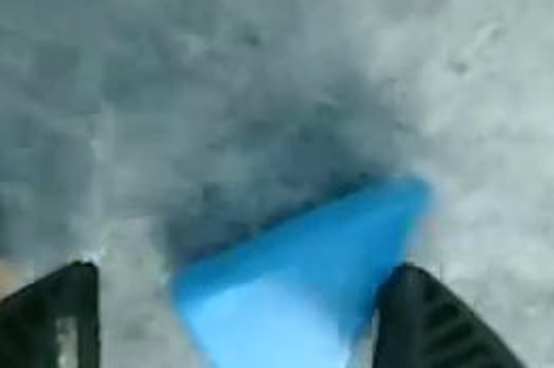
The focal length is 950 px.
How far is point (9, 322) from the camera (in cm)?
10.7
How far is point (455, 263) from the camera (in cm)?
12.6
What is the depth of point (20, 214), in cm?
12.5
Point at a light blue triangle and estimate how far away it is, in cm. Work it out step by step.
Pixel: (288, 311)
Opposite edges: (194, 263), (358, 340)
Apparent size = sqrt((358 - 194)**2 + (340 - 263)**2) = 181 px
Physical size ~ 2.2 cm
Distance = focal length * physical size / apparent size = 950 * 2.2 / 181 = 11.5 cm
